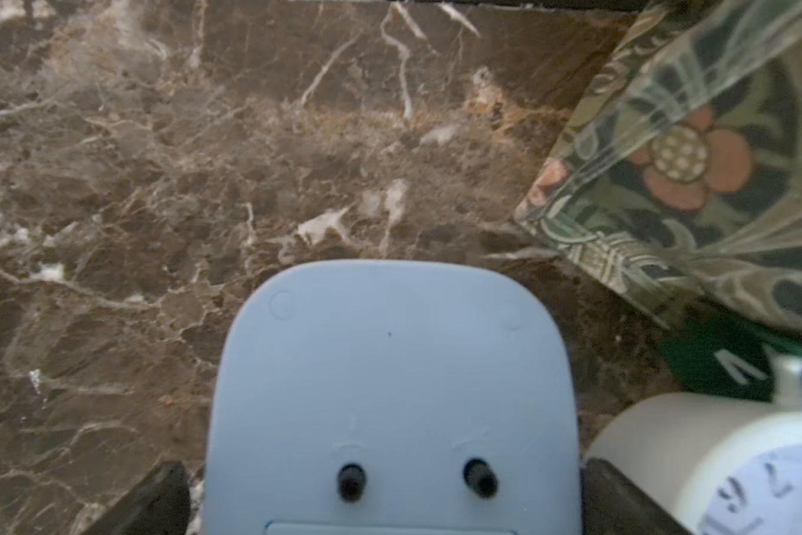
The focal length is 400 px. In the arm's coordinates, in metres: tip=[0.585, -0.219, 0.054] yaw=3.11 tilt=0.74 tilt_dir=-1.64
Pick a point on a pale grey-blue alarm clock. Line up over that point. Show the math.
Pale grey-blue alarm clock: at (390, 371)
Spot straight below the gripper: (382, 484)
Error right in the image ≈ 0.001 m
Error up in the image ≈ 0.024 m
Image right, in the arm's axes = (cos(yaw), sin(yaw)) = (cos(3.11), sin(3.11)) = (-1.000, 0.032)
Image up, in the arm's axes = (-sin(yaw), cos(yaw)) = (-0.032, -1.000)
Move = error right × image right + error up × image up = 0.001 × (-1.000, 0.032) + 0.024 × (-0.032, -1.000) = (-0.002, -0.024) m
Goal = tip + move = (0.585, -0.219) + (-0.002, -0.024) = (0.583, -0.243) m
Distance to move = √((-0.002)² + (-0.024)²) = 0.024 m
Already lined up (within 0.02 m)? 0.024 ≥ 0.02, so no
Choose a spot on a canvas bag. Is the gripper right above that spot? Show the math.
Canvas bag: at (740, 151)
Spot straight below the gripper: (382, 484)
Error right in the image ≈ 0.070 m
Error up in the image ≈ 0.062 m
Image right, in the arm's axes = (cos(yaw), sin(yaw)) = (cos(3.11), sin(3.11)) = (-1.000, 0.032)
Image up, in the arm's axes = (-sin(yaw), cos(yaw)) = (-0.032, -1.000)
Move = error right × image right + error up × image up = 0.070 × (-1.000, 0.032) + 0.062 × (-0.032, -1.000) = (-0.072, -0.060) m
Goal = tip + move = (0.585, -0.219) + (-0.072, -0.060) = (0.513, -0.279) m
Distance to move = √((-0.072)² + (-0.060)²) = 0.094 m
Lined up (within 0.02 m)? 0.094 ≥ 0.02, so no
